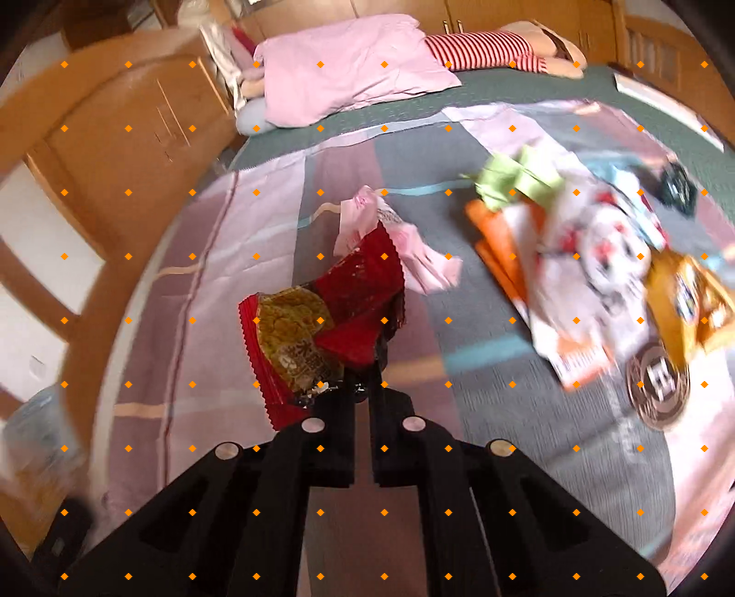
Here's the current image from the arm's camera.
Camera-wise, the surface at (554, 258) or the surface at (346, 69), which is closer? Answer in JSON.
{"result": "surface at (554, 258)"}
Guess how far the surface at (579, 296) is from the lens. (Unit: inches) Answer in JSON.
{"result_in": 4.7}
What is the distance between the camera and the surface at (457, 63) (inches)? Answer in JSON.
{"result_in": 23.6}
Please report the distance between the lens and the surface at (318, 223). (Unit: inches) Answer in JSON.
{"result_in": 12.3}
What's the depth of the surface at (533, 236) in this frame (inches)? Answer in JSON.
{"result_in": 6.1}
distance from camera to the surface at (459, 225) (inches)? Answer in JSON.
{"result_in": 10.0}
